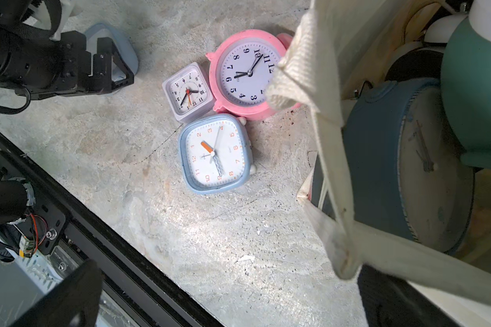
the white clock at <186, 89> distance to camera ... 36.8 centimetres
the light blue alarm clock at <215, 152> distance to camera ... 34.4 centimetres
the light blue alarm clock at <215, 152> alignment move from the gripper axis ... Left: 1.6 centimetres and down: 9.6 centimetres
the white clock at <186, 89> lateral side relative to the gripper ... Left
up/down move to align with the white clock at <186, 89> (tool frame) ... Down: 3.5 centimetres
